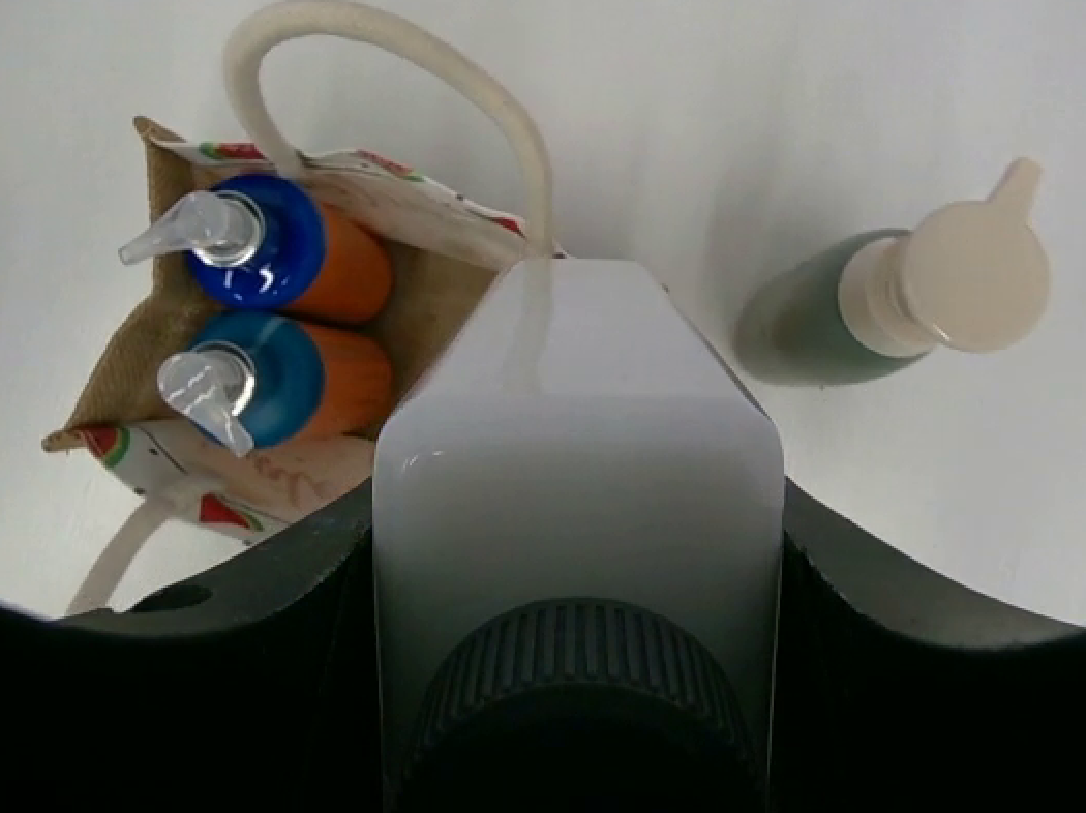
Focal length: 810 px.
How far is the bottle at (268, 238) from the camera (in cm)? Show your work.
True size ≈ 5.3 cm
Endpoints: (239, 307), (292, 183)
Size in pixels = √((292 - 239)² + (307 - 183)²) = 135 px
Depth = focal length × true size / size in pixels = 810 × 5.3 / 135 = 31.8 cm
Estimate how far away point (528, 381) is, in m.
0.095
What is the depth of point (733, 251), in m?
0.461
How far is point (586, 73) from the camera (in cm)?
46.7
